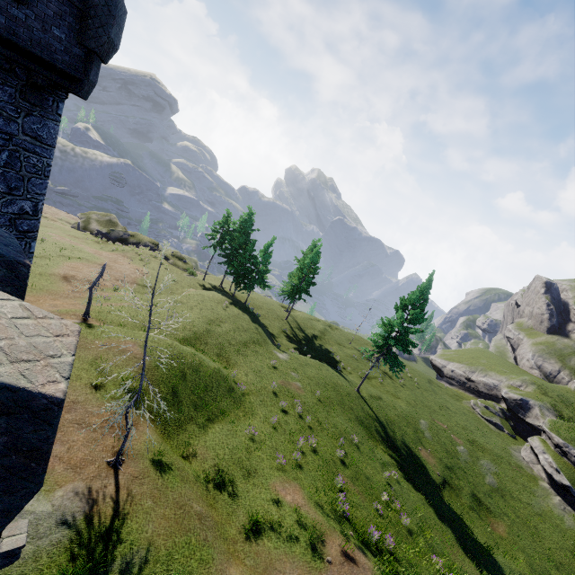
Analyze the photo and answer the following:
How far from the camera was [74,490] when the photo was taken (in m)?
10.1

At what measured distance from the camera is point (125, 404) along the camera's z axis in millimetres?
11148

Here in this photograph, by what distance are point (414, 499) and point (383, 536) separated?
7.98 meters

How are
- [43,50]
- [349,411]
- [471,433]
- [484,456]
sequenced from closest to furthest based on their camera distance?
[43,50] → [349,411] → [484,456] → [471,433]

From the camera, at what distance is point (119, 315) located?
952 inches

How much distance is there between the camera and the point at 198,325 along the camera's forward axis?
28000 mm

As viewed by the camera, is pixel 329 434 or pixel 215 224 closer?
pixel 329 434

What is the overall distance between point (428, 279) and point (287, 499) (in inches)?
923

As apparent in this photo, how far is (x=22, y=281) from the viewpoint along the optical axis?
4.77 m

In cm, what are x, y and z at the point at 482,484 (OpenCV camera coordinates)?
(2009, 2036, 2969)

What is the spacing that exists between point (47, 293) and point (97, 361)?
41.5 ft

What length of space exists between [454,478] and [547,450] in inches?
583

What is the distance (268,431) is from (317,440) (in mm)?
4241

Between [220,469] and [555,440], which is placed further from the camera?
[555,440]

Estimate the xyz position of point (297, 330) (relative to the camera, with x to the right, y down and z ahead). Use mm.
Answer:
(1633, 6745, 45438)

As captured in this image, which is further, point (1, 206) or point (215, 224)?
point (215, 224)

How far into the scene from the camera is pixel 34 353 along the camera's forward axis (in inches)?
115

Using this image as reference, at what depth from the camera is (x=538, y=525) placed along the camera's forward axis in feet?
90.8

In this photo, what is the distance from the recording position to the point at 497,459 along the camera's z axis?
111ft

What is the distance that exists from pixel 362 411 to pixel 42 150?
30648mm

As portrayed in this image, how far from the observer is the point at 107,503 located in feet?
33.6

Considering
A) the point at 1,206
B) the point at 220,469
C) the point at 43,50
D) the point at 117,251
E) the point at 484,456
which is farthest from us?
the point at 117,251

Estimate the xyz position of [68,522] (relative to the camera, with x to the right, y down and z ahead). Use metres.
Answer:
(-7.04, 7.56, 9.25)
